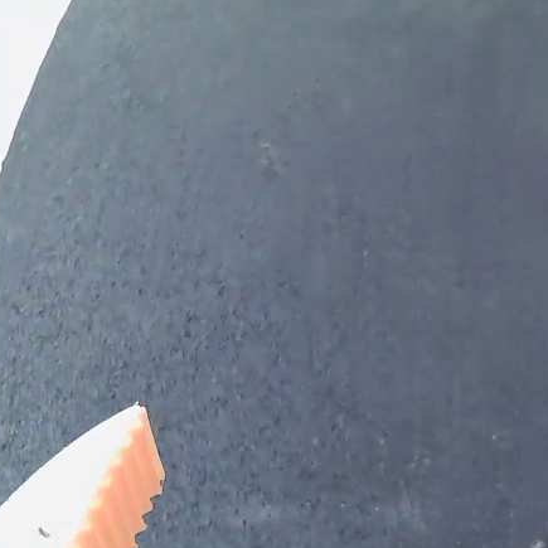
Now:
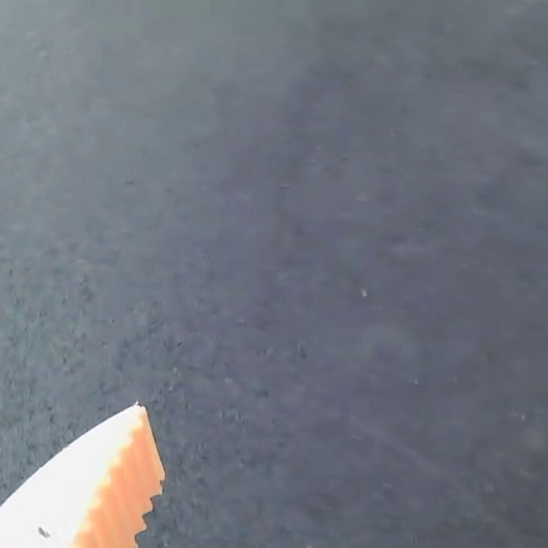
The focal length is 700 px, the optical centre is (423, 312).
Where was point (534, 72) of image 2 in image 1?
out of view
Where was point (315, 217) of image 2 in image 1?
[509, 135]
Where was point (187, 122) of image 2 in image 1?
[377, 39]
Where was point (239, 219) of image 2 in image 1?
[435, 128]
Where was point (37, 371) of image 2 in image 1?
[207, 245]
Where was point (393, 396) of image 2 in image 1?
out of view
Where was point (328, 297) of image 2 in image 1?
[522, 206]
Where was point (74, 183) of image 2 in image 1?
[257, 79]
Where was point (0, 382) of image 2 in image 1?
[161, 254]
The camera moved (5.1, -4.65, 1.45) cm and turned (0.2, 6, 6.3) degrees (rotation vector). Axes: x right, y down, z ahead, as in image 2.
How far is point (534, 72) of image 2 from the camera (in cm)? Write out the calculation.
In image 1: out of view, so can't triangulate
Depth by eye ≈ 40.2 cm
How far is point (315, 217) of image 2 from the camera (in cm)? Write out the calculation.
In image 1: (509, 135)
Lens distortion: too large to triangulate
Depth by eye ≈ 34.0 cm
